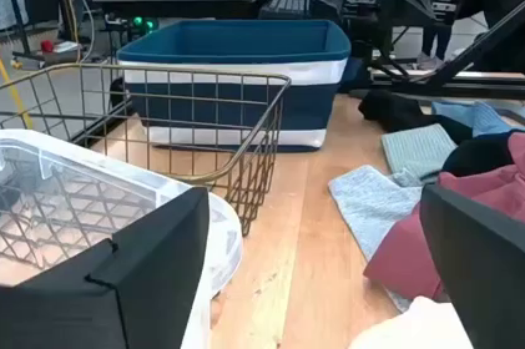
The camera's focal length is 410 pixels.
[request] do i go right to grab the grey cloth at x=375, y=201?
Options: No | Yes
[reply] Yes
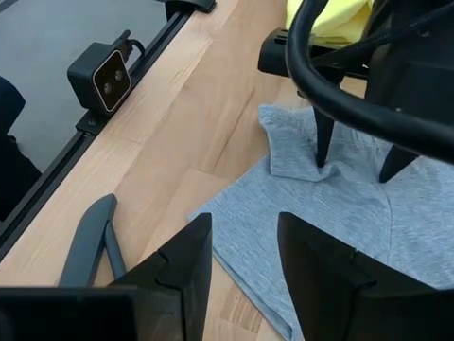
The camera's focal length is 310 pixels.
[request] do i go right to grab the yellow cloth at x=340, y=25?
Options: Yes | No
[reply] Yes
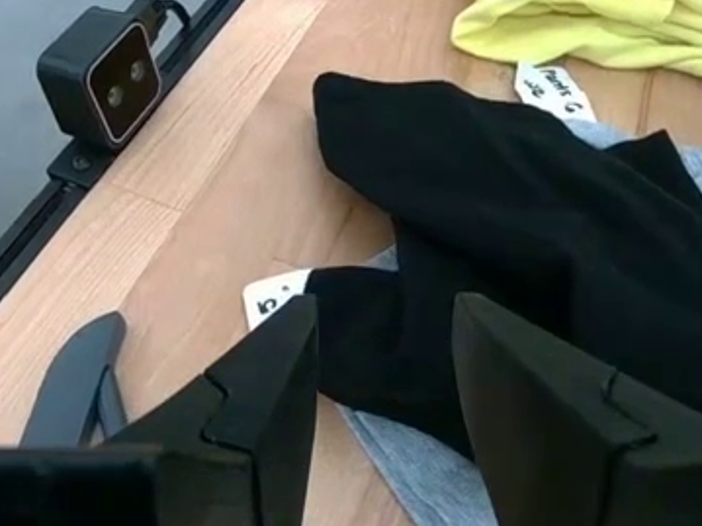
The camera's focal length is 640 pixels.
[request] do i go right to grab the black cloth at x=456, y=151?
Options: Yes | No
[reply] Yes
